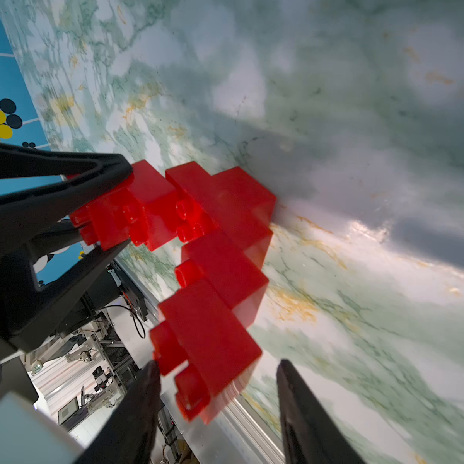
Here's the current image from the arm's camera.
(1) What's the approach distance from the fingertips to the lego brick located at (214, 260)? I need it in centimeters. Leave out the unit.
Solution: 2
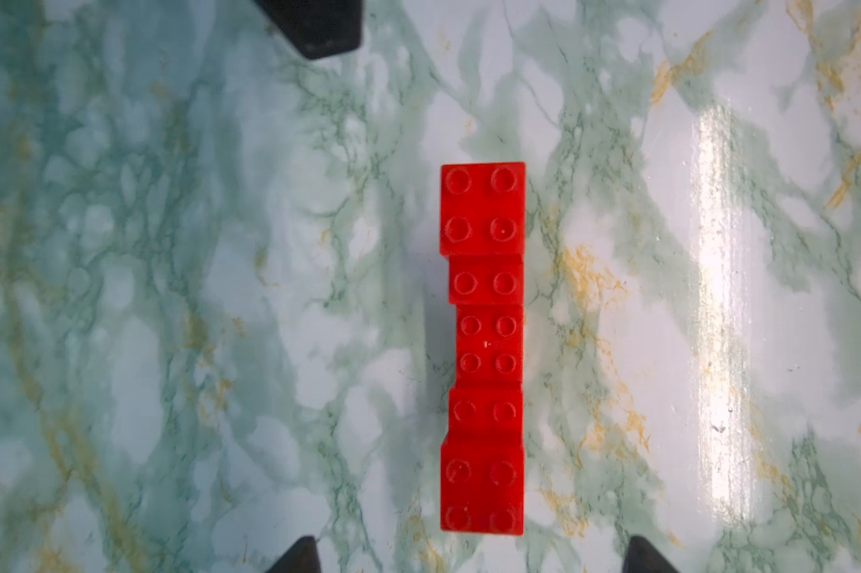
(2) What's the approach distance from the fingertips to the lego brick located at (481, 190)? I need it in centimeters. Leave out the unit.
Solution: 9
